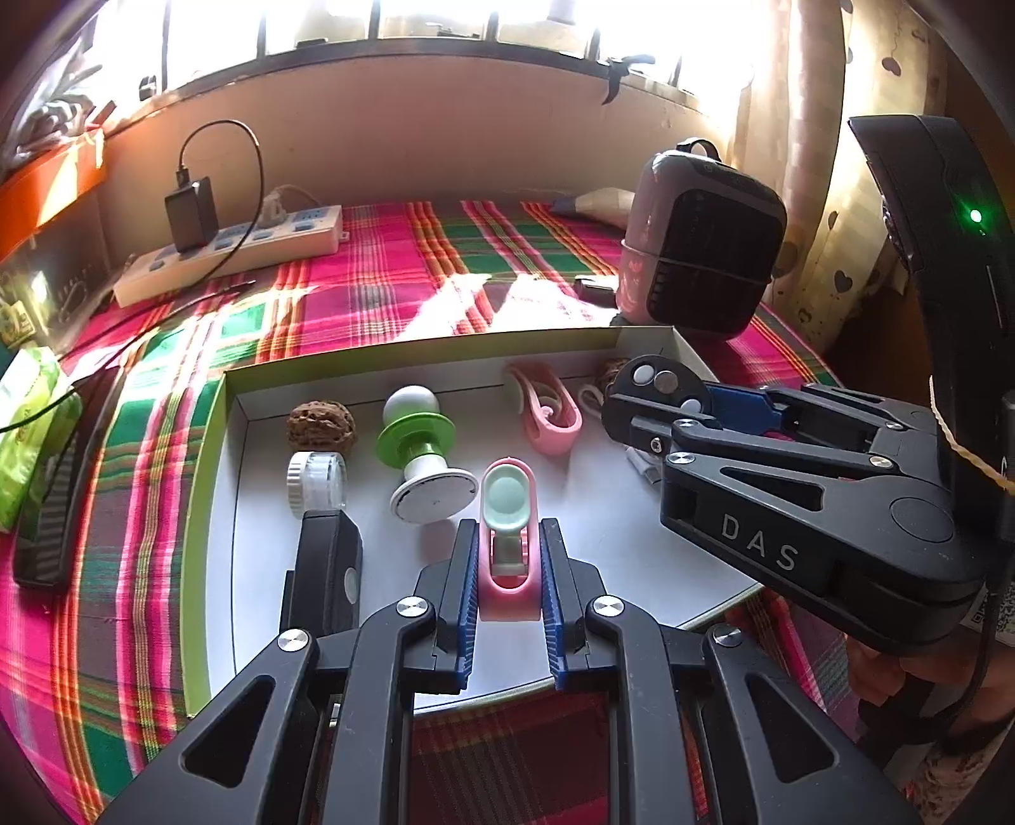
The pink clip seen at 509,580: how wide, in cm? 1.7 centimetres
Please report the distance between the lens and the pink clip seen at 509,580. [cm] 10.1 centimetres
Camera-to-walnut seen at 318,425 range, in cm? 14.3 centimetres
